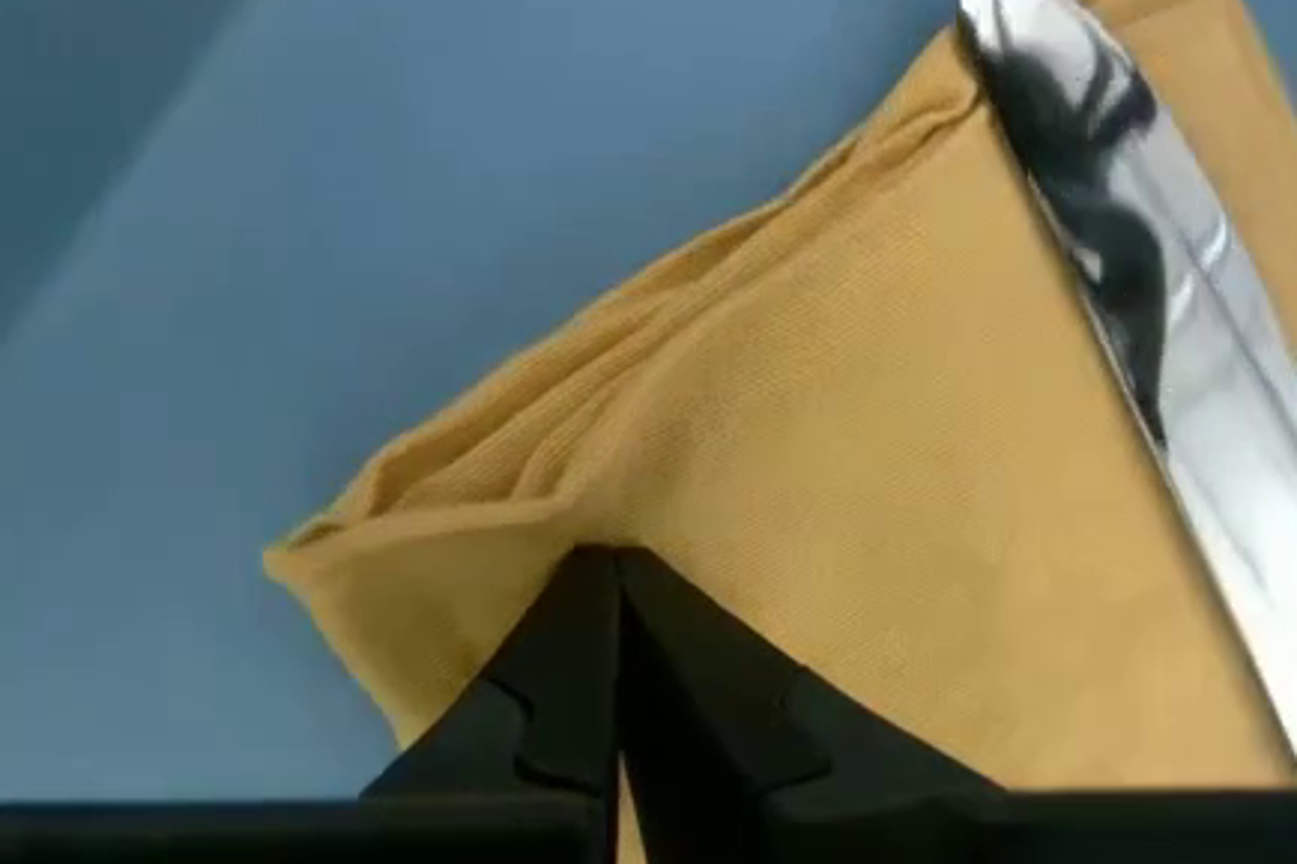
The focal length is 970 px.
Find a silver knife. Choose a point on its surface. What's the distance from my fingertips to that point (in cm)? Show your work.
Where the fingertips would meet: at (600, 583), depth ≈ 11.0 cm
Silver knife: at (1175, 342), depth ≈ 10.8 cm
Forward = object depth − fingertip depth = 10.8 − 11.0 = -0.2 cm
Right of the fingertips ≈ 6.5 cm
Down from the fingertips ≈ -2.7 cm
Straight-line distance = √(forward² + right² + down²) = √((-0.2)² + 6.5² + (-2.7)²) = 7.0 cm
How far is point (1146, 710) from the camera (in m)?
0.118
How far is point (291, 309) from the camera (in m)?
0.093
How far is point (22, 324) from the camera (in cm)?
8.8
